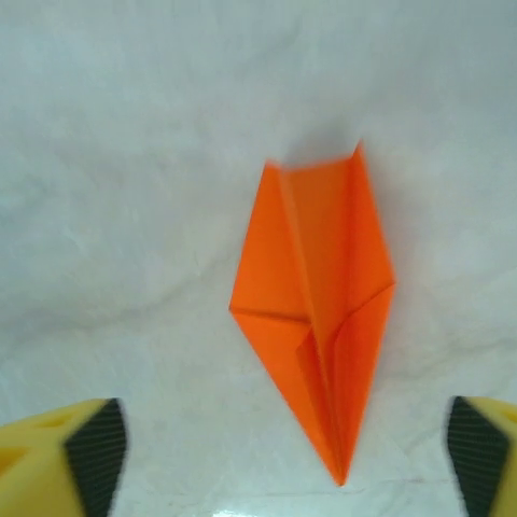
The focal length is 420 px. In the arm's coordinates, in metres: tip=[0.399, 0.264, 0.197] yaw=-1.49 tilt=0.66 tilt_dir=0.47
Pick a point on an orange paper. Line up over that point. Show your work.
Orange paper: pixel (313, 285)
Spot straight below the gripper: (363, 358)
Error right in the picture ~ -0.028 m
Error up in the picture ~ 0.043 m
Picture right, in the arm's axes = (cos(yaw), sin(yaw)) = (cos(-1.49), sin(-1.49)) = (0.081, -0.997)
Picture up, in the arm's axes = (-sin(yaw), cos(yaw)) = (0.997, 0.081)
Move = error right * picture right + error up * picture up = -0.028 * (0.081, -0.997) + 0.043 * (0.997, 0.081) = (0.041, 0.031) m
New position = tip + move = (0.399, 0.264) + (0.041, 0.031) = (0.440, 0.295) m
Length of the move = sqrt(0.041**2 + 0.031**2) = 0.051 m
Lined up before the move (within 0.02 m)? 0.051 >= 0.02, so no
